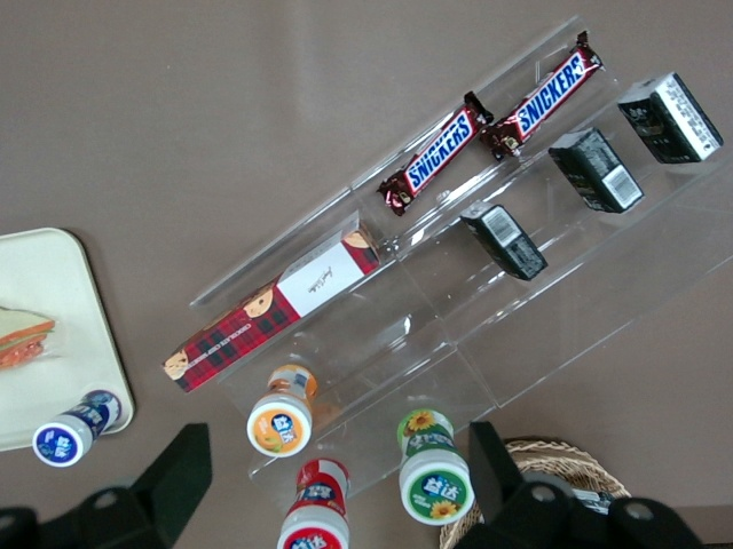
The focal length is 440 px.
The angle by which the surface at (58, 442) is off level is 1 degree.
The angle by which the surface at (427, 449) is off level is 83 degrees.
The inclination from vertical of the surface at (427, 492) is 88 degrees.
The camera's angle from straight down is 13 degrees.
